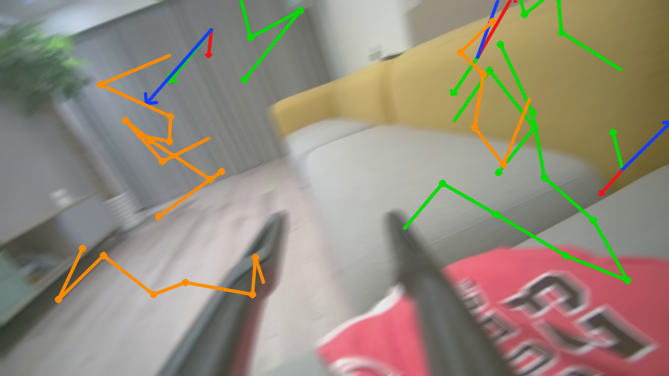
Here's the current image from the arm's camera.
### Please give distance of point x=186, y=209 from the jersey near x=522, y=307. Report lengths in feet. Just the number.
9.4

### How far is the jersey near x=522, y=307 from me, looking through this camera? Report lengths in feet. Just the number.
0.8

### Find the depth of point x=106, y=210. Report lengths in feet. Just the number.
7.1

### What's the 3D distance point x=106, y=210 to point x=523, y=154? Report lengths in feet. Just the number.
9.5

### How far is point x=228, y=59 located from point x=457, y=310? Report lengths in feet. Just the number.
11.7

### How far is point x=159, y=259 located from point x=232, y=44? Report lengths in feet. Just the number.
8.3

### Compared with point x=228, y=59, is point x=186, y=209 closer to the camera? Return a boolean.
True

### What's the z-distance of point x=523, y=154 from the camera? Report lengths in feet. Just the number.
1.9

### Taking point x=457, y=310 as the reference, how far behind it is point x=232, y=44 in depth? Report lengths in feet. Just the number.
9.3

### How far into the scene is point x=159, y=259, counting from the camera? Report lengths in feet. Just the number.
5.4

